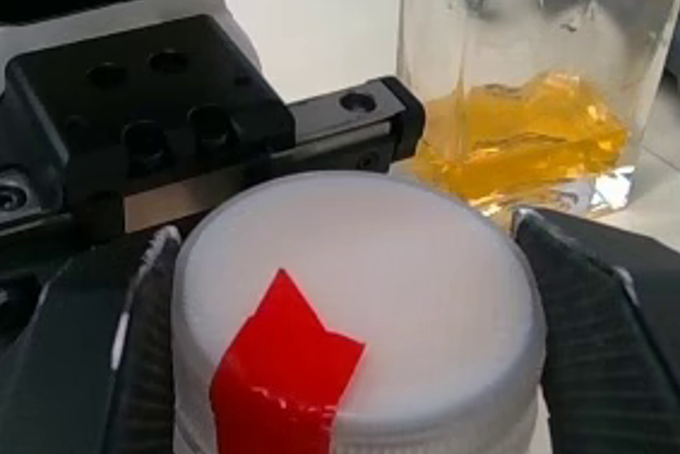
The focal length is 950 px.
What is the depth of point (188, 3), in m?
0.15
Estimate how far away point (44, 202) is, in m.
0.13
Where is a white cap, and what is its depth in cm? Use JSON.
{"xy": [361, 318], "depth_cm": 8.7}
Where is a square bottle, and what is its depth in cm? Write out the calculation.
Location: (541, 54)
Edges: (402, 3), (659, 73)
Size in pixels = √((659 - 402)² + (73 - 3)²) = 266 px
Physical size ≈ 10.0 cm
Depth = focal length · physical size / size in pixels = 950 · 10.0 / 266 = 35.7 cm
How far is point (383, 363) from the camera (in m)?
0.08
